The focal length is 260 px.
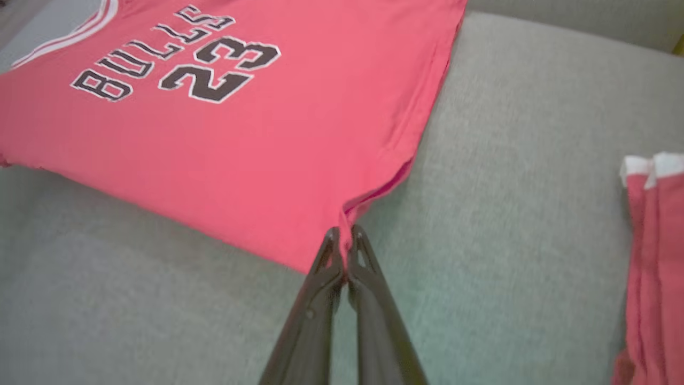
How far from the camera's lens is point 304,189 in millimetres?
167

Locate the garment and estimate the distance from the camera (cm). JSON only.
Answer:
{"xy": [213, 139], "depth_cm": 18.8}

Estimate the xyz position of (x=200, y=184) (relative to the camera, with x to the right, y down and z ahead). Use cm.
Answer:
(-9.3, -1.9, 17.3)

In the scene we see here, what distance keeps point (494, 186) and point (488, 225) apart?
0.03m

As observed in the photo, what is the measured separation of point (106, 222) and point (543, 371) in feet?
1.04

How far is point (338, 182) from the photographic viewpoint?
166 millimetres

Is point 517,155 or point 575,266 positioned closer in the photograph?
point 575,266

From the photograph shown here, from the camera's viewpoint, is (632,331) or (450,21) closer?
(632,331)

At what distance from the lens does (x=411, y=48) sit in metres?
0.21

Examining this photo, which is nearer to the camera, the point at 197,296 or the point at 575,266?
the point at 575,266

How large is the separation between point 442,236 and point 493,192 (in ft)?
0.15

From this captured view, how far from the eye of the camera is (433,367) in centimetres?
14.7

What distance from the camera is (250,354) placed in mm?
163

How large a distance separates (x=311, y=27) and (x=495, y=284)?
25.8 centimetres

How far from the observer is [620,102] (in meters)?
0.19

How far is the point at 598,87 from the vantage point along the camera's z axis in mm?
196

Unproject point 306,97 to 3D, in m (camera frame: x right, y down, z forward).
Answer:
(-0.027, -0.089, 0.201)

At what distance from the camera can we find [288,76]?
0.21m
